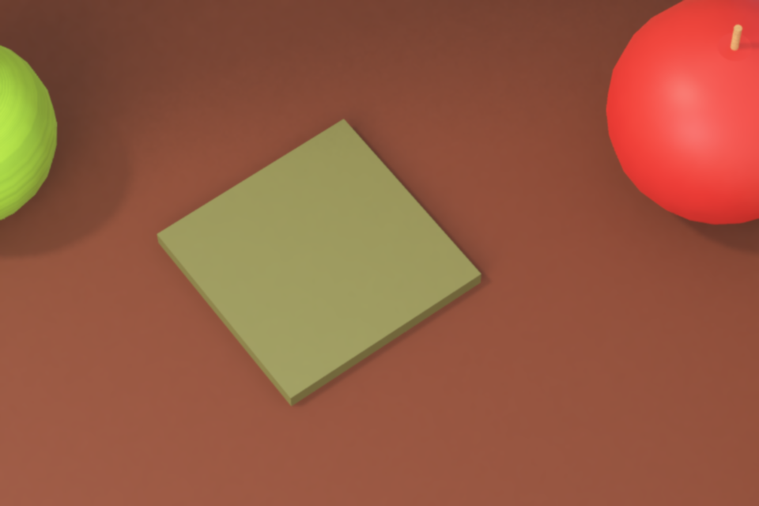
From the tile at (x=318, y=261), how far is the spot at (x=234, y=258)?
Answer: 28 millimetres
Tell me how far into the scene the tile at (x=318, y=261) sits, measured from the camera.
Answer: 827 millimetres
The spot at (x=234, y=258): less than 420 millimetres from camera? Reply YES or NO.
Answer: NO
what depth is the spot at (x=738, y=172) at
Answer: 790 millimetres
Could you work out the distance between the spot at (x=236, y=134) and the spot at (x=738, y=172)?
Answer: 179 millimetres
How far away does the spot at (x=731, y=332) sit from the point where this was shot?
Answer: 818 millimetres
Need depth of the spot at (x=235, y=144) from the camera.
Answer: 859 millimetres
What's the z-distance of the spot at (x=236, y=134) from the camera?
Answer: 861 millimetres
